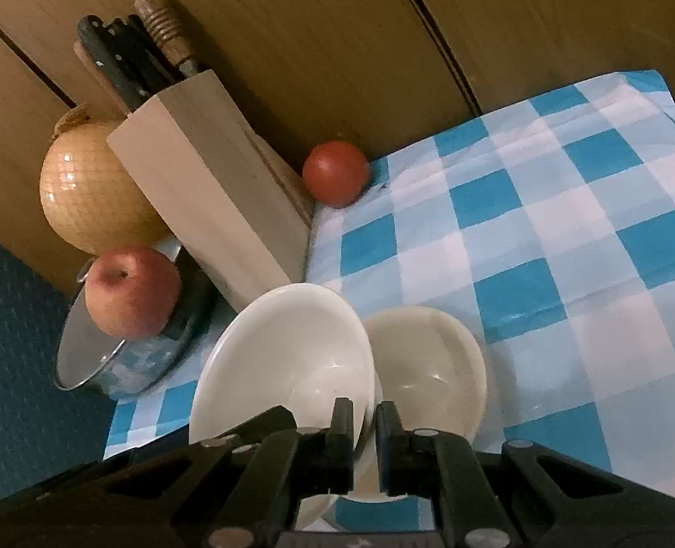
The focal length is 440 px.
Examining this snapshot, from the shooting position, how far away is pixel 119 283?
31.5 cm

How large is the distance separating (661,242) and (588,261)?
5.5 cm

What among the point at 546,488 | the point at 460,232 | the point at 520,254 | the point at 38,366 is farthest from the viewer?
the point at 38,366

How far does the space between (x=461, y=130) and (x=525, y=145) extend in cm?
8.6

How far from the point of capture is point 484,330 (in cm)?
27.2

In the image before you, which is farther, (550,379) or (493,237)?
(493,237)

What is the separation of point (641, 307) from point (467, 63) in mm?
292

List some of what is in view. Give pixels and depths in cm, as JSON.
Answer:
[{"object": "cream bowl", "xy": [431, 359], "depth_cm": 24.5}, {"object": "white bowl", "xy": [285, 365], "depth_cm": 19.8}]

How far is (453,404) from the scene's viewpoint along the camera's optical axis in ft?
0.78

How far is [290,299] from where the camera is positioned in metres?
0.18

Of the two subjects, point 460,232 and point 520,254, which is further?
point 460,232

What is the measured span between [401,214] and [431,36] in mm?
183

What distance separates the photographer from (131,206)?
1.225ft

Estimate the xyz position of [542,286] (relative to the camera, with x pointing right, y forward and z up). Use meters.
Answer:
(0.135, 0.267, -0.007)

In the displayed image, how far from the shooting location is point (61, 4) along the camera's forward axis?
0.33m

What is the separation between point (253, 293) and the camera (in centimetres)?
40.4

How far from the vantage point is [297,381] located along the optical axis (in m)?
0.20

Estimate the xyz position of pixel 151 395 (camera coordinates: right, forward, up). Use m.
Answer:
(-0.209, 0.443, -0.131)
